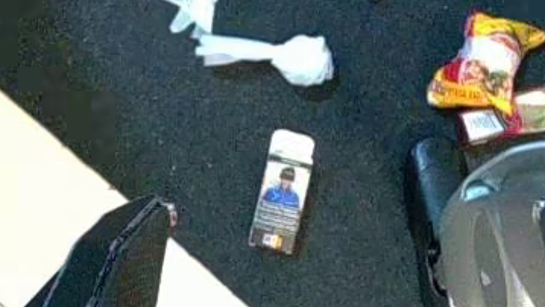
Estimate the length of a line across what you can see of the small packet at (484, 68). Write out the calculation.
True span ≈ 9.5 cm
Edge pixels: (467, 107), (507, 20)
Span in pixels = sqrt((507 - 467)^2 + (107 - 20)^2) = 96 px
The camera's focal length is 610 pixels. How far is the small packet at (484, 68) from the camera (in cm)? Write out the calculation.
Depth = focal length * true span / span in pixels = 610 * 9.5 / 96 = 60.4 cm
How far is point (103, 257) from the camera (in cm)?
8.4
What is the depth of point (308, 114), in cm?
65.0
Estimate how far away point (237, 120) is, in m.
0.653
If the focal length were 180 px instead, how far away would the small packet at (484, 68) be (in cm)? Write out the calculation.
Depth = focal length * true span / span in pixels = 180 * 9.5 / 96 = 17.8 cm
